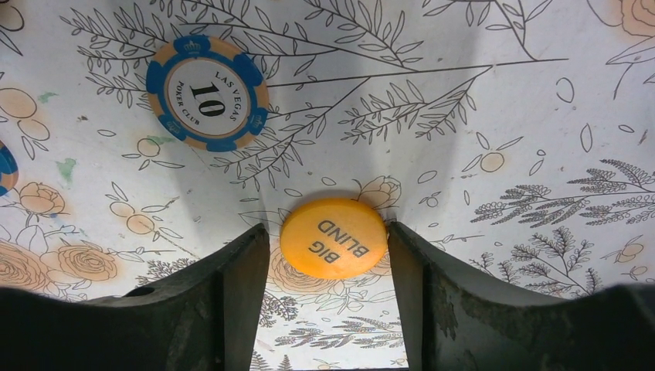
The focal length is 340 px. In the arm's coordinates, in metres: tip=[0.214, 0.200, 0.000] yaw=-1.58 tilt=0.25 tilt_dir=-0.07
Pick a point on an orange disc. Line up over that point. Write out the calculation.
Orange disc: at (333, 239)
Where the gripper would land: (328, 230)
Gap right in the picture ≈ 0.002 m
Gap up in the picture ≈ 0.000 m
Picture right, in the arm's axes = (cos(yaw), sin(yaw)) = (cos(-1.58), sin(-1.58)) = (-0.009, -1.000)
Picture up, in the arm's axes = (-sin(yaw), cos(yaw)) = (1.000, -0.009)
Move = gap right × picture right + gap up × picture up = 0.002 × (-0.009, -1.000) + 0.000 × (1.000, -0.009) = (0.000, -0.002) m
Target = tip + move = (0.214, 0.200) + (0.000, -0.002) = (0.214, 0.198) m
Distance to move = √(0.000² + (-0.002)²) = 0.002 m
Lined up to begin with (within 0.02 m)? 0.002 < 0.02, so yes
